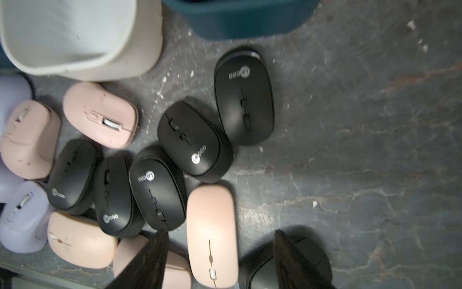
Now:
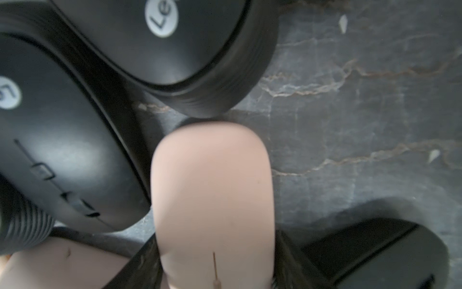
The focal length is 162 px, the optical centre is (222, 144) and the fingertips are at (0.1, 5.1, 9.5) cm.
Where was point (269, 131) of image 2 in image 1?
[237, 189]
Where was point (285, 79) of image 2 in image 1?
[241, 168]
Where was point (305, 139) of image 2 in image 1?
[253, 193]
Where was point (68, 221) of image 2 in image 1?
[153, 222]
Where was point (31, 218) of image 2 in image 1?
[138, 221]
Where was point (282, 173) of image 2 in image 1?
[244, 209]
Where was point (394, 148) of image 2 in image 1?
[294, 199]
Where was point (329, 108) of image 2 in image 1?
[261, 180]
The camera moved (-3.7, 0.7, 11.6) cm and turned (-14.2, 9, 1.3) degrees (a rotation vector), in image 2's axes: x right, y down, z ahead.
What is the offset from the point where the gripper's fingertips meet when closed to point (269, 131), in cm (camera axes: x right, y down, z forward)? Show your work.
Match in image 1: (237, 189)
Lens distortion: small
With the camera's turn undone = (237, 189) rotated by (14.2, -9, -1.3) degrees = (212, 148)
Shift in x = 212 - 269 = -57 px
Pixels from centre = 212 - 222 = -10 px
Depth = (focal length * move right - pixels from centre * move ahead) / shift = (162 * (-3.7) - (-10) * 11.6) / (-57) = (-599.4 - (-116)) / (-57) = -483.4 / (-57) = 8.5 cm
Right of the camera = (x - centre x) * depth / focal length = (269 - 222) * 8.5 / 162 = 2.5 cm
Down from the camera = (y - centre y) * depth / focal length = (131 - 144) * 8.5 / 162 = -0.7 cm
From the fingertips = (right, down, depth) - fingertips = (2.5, -0.7, 8.5) - (0.1, 5.1, 9.5) = (2.4, -5.8, -1.0) cm
Would closing now pinch that exact spot? no
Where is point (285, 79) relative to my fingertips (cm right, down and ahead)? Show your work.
Match in image 1: (241, 168)
Lens distortion: small
With the camera's turn undone = (241, 168) rotated by (14.2, -9, -1.3) degrees = (215, 127)
Shift in x = 215 - 285 = -70 px
Pixels from centre = 215 - 222 = -7 px
Depth = (focal length * move right - pixels from centre * move ahead) / shift = (162 * (-3.7) - (-7) * 11.6) / (-70) = (-599.4 - (-81.2)) / (-70) = -518.2 / (-70) = 7.4 cm
Right of the camera ~ 2.9 cm
Down from the camera ~ -2.8 cm
From the fingertips = (right, down, depth) - fingertips = (2.9, -2.8, 7.4) - (0.1, 5.1, 9.5) = (2.8, -7.9, -2.1) cm
Would closing now pinch that exact spot? no
